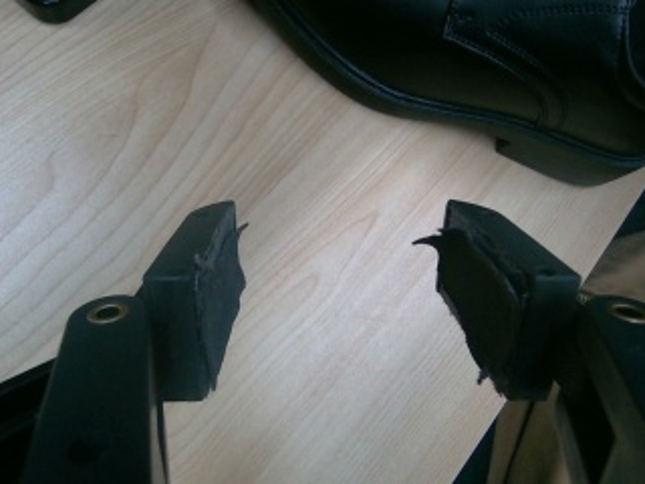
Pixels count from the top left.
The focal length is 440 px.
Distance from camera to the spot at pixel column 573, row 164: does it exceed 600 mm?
no

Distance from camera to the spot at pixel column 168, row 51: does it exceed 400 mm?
no

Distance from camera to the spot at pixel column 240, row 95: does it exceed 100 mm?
yes

